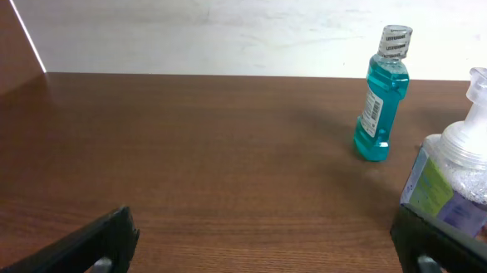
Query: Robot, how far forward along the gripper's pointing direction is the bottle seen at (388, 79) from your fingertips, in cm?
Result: 23.5 centimeters
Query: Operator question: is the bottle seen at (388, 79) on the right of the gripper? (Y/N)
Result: Y
